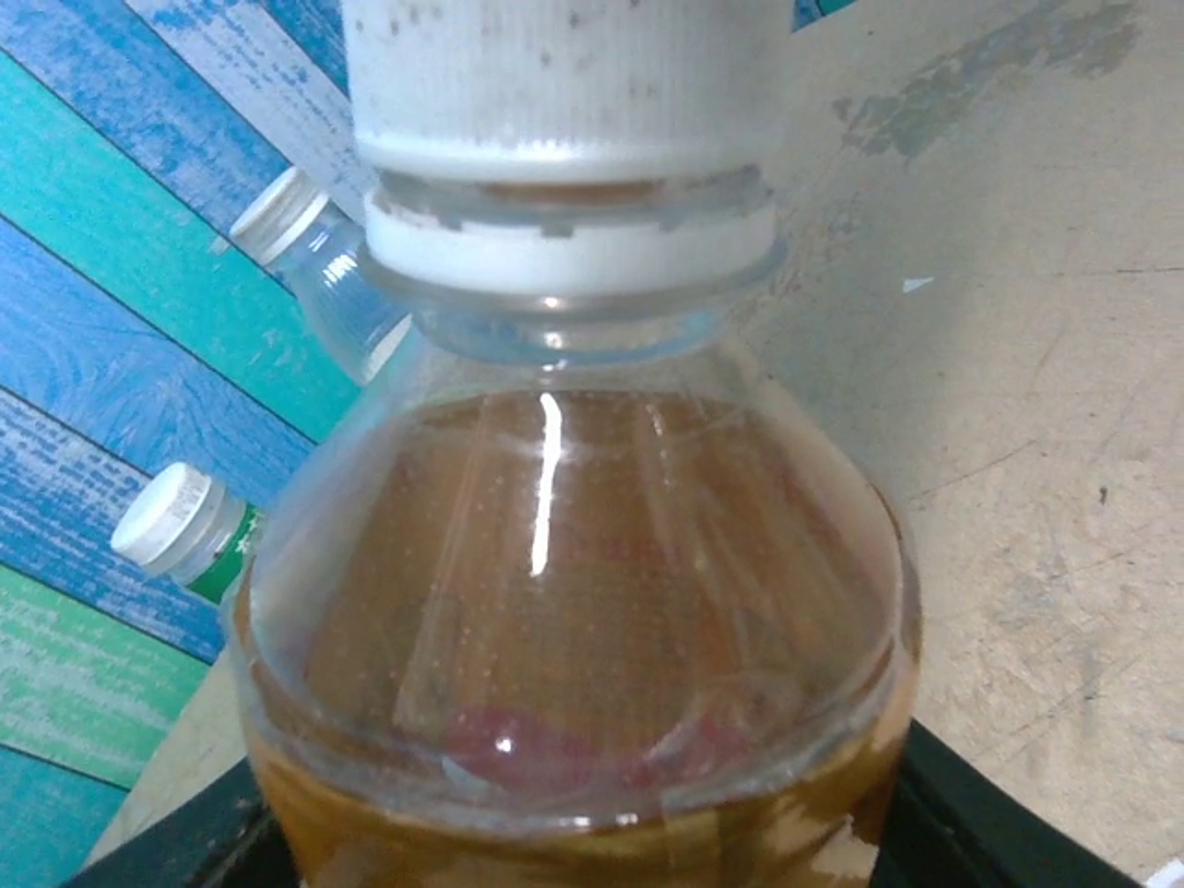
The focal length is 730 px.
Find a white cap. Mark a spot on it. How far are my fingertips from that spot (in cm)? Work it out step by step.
Where the fingertips would meet: at (600, 695), depth: about 9.5 cm
White cap: at (158, 518), depth: about 25.3 cm
Forward = object depth - fingertip depth = 25.3 - 9.5 = 15.8 cm
Right of the fingertips: about -15.5 cm
Down from the fingertips: about -0.7 cm
Distance = sqrt(forward^2 + right^2 + down^2) = sqrt(15.8^2 + (-15.5)^2 + (-0.7)^2) = 22.1 cm
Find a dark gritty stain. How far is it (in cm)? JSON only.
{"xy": [1086, 45], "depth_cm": 35.2}
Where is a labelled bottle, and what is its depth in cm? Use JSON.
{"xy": [293, 230], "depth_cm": 28.1}
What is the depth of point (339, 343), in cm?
30.9
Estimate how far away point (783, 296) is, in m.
0.380
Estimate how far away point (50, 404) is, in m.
0.497
